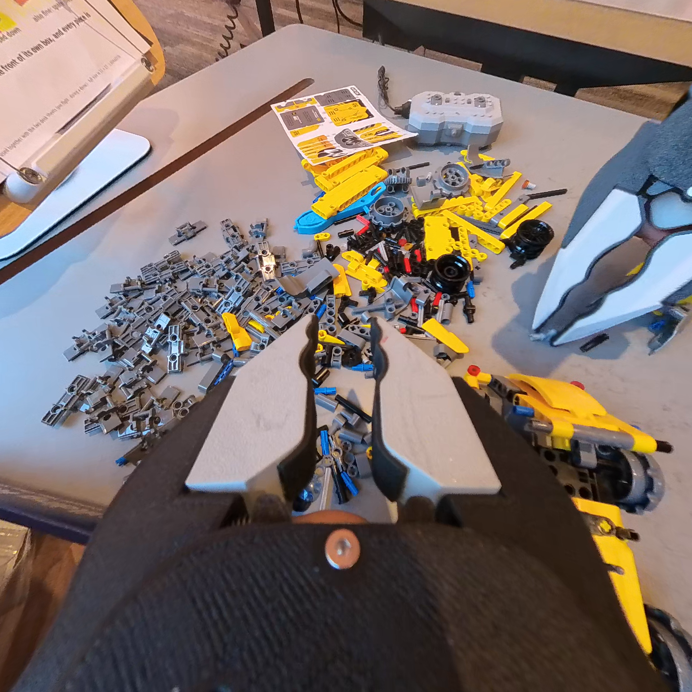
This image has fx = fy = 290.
* **est. distance the surface at (137, 369) to the surface at (9, 188):** 16.6 cm
* **the surface at (149, 20) z-depth:** 226.2 cm
* **real distance the surface at (606, 127) to the surface at (647, 140):** 29.2 cm
* **camera range to the surface at (9, 188):** 22.0 cm
* **farther of the surface at (137, 369) and the surface at (606, 127):** The surface at (606, 127)
* **camera-to-surface at (553, 274) distance:** 21.4 cm
